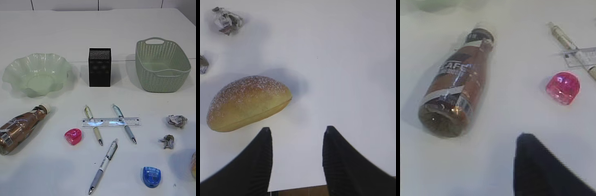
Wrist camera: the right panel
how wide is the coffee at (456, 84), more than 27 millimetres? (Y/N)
Y
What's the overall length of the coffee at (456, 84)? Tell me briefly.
It's 151 millimetres long.
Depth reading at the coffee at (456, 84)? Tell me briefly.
Depth: 401 millimetres.
